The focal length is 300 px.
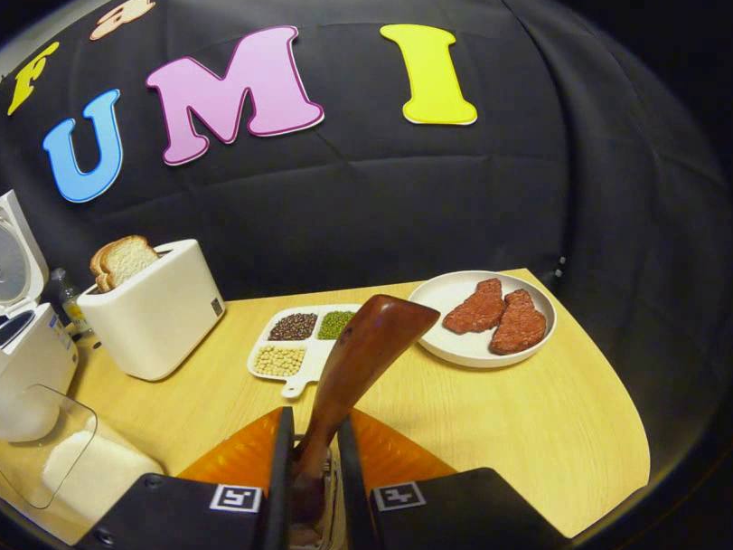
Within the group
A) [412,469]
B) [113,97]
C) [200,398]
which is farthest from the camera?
[113,97]

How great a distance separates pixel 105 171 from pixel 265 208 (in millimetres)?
458

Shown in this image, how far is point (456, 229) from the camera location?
23.25 inches

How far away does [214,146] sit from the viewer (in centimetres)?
48.2

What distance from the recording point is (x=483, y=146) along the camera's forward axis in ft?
1.694

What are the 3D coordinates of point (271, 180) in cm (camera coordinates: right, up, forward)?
(-17.9, 21.3, 52.4)

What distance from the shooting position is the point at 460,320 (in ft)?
1.121

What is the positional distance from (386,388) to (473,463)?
0.428 feet

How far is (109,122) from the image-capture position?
15.58 inches

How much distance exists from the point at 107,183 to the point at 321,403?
2.556ft

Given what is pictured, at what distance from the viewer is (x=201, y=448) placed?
212 millimetres

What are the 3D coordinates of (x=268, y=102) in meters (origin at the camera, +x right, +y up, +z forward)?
(-0.169, 0.383, 0.449)

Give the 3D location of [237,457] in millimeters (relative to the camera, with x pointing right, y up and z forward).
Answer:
(-44, -77, 80)

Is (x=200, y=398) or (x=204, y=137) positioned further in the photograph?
(x=204, y=137)

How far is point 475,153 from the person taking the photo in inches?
20.52

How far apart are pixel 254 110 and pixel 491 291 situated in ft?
1.796

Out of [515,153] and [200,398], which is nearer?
[200,398]

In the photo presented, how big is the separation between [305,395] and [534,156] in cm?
68.3

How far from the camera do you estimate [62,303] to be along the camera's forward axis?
39.0 centimetres

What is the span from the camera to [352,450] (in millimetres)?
94

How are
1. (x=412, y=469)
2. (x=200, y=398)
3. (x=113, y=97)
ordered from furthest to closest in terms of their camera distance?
(x=113, y=97) → (x=200, y=398) → (x=412, y=469)

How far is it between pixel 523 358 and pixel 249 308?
43.4 cm

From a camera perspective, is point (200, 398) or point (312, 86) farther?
point (312, 86)
